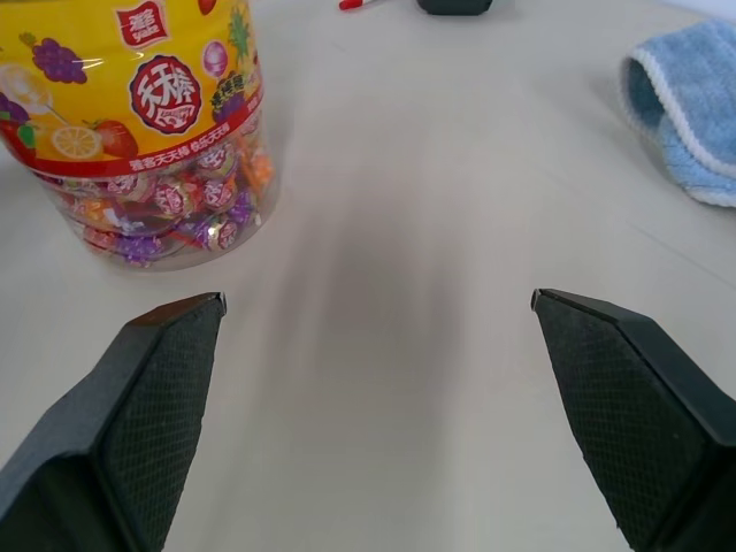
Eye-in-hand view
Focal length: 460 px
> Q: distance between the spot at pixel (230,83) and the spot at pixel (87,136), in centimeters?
Close to 6.7 centimeters.
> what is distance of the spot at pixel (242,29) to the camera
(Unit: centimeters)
21.1 centimeters.
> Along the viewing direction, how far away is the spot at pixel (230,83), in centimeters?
The spot at pixel (230,83) sits about 21.4 centimeters away.
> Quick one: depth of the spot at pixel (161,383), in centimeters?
I'd estimate 7.0 centimeters.
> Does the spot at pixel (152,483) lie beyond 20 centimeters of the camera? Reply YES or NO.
NO
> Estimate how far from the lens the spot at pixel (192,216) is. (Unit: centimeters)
Somewhere near 24.8 centimeters.
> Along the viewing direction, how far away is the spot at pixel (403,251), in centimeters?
Maybe 27.9 centimeters.
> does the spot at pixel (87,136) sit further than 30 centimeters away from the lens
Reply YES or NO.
NO
